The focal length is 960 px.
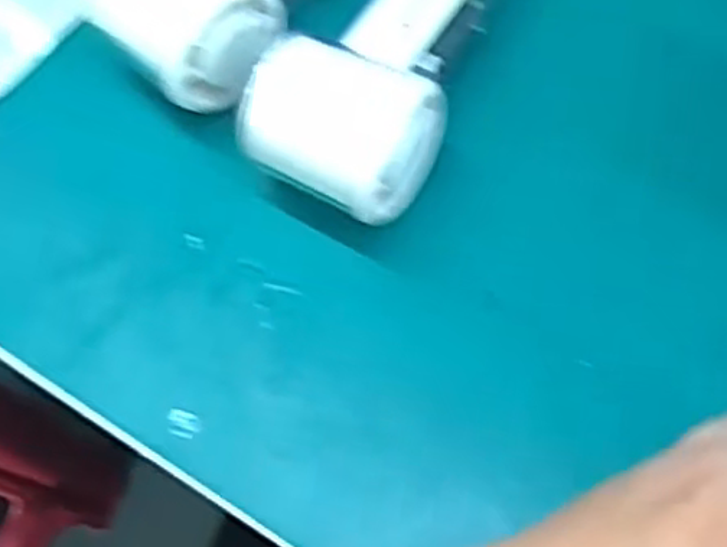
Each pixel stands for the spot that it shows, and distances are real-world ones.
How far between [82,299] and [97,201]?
42mm

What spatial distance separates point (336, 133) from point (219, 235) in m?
0.068

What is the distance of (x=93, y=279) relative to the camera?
0.384 metres

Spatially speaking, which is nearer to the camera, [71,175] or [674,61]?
[71,175]

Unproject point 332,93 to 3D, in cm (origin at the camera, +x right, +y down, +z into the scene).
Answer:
(-1.1, -6.7, 35.2)

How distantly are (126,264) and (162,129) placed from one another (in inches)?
2.28

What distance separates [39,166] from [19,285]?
5.0 cm

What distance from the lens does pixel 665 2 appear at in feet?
1.500

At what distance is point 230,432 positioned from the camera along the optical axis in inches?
13.78

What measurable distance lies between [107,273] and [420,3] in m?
0.165

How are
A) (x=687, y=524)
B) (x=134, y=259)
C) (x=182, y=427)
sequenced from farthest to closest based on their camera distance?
(x=134, y=259)
(x=182, y=427)
(x=687, y=524)

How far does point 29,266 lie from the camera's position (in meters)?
0.383

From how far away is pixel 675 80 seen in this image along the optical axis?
0.447m

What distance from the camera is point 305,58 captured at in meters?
0.349

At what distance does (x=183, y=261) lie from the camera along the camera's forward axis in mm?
386

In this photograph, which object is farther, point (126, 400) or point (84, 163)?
point (84, 163)

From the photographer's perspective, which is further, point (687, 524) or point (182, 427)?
point (182, 427)

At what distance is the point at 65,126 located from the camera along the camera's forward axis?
0.397 metres

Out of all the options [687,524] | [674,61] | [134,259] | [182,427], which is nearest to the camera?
[687,524]

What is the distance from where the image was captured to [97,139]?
396 mm

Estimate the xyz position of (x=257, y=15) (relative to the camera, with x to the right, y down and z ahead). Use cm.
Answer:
(-4.2, -10.2, 37.8)

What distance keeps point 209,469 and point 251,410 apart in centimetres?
2.7

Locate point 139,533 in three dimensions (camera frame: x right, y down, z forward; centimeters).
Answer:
(-22.7, 26.3, 99.3)
